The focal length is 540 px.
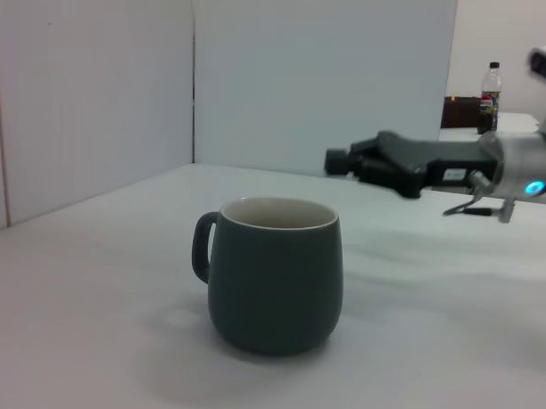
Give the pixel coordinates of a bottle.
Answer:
(489, 96)

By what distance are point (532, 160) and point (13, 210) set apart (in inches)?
19.30

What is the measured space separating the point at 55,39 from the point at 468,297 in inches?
19.08

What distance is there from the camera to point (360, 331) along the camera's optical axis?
0.39 metres

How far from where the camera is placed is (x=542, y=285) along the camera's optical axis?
0.49 m

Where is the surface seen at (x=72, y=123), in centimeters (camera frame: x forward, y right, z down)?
(62.6, -22.9, -9.3)

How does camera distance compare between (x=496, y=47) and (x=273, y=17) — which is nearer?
(x=273, y=17)

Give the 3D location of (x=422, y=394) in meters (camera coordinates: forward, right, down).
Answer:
(0.322, 0.088, 0.112)

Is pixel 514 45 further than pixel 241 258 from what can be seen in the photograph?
Yes

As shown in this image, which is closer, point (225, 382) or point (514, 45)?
point (225, 382)

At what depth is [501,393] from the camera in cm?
32.7

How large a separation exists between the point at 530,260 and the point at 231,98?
1.650 feet

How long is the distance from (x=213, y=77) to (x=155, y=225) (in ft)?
1.14

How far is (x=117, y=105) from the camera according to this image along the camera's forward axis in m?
0.70

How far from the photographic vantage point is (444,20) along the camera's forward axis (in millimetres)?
734

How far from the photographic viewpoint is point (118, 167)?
72.0 cm

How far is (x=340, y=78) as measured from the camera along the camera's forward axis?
79.9cm

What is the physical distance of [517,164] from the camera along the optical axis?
421 millimetres
